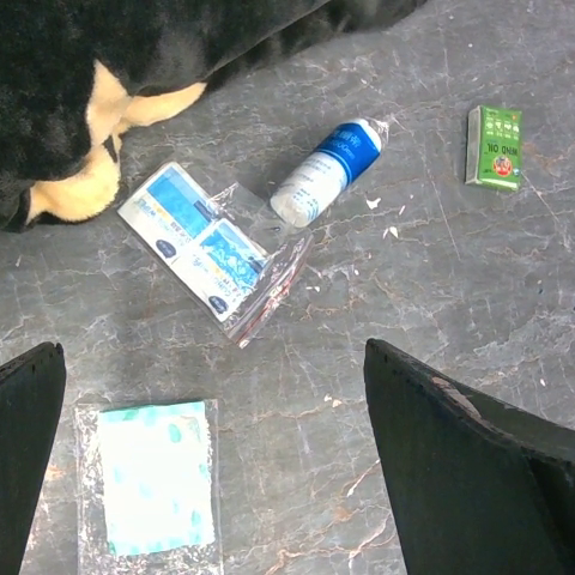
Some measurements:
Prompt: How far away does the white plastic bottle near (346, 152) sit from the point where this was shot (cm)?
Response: Approx. 32.6 centimetres

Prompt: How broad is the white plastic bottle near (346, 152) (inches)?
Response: Approx. 1.2 inches

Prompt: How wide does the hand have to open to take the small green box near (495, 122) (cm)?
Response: Approx. 3.7 centimetres

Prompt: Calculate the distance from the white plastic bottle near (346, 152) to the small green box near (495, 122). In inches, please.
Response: Approx. 5.3 inches

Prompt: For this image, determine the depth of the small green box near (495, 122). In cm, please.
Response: Approx. 37.3 centimetres

